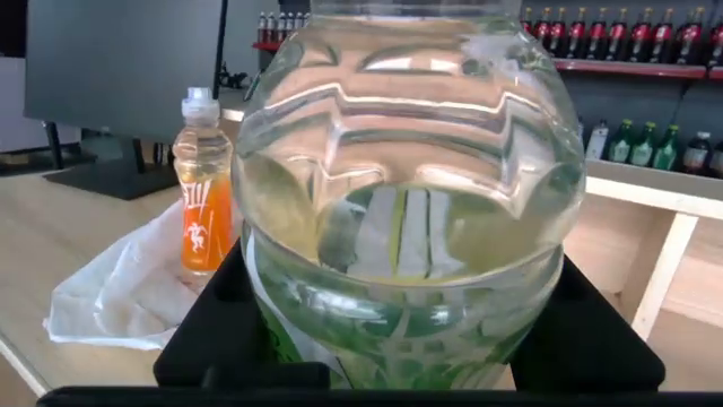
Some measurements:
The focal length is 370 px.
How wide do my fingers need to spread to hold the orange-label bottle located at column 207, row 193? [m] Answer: About 0.055 m.
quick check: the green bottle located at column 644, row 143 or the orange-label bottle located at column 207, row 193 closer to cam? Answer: Going with the orange-label bottle.
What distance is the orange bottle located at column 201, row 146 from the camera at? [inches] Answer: 16.4 in.
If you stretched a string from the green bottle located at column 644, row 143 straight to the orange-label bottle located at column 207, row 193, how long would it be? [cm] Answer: Around 187.5 cm, point to point.
